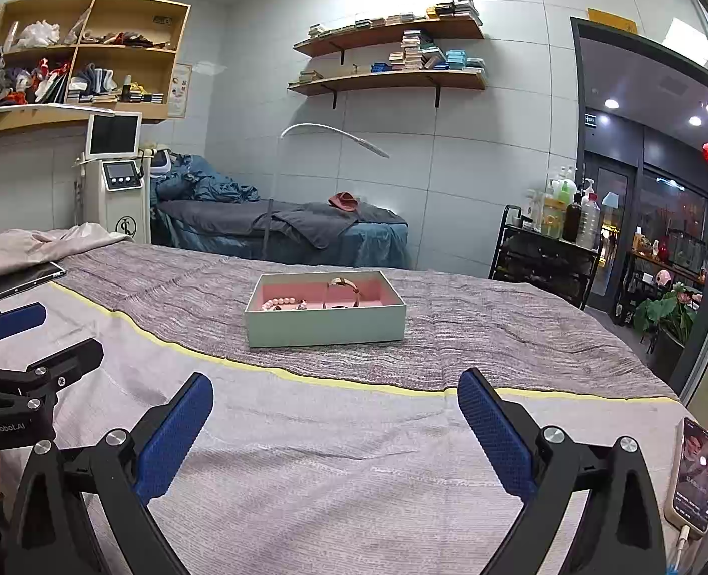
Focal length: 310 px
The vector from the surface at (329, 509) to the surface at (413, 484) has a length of 0.060 m.
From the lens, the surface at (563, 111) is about 0.994 m away.
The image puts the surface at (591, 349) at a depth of 0.382 m.
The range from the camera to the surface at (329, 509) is 0.153 m.
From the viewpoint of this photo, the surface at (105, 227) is 1.162 m away.
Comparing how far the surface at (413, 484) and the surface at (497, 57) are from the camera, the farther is the surface at (497, 57).
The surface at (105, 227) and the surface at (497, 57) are 2.154 m apart.
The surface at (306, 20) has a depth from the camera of 1.624 m.
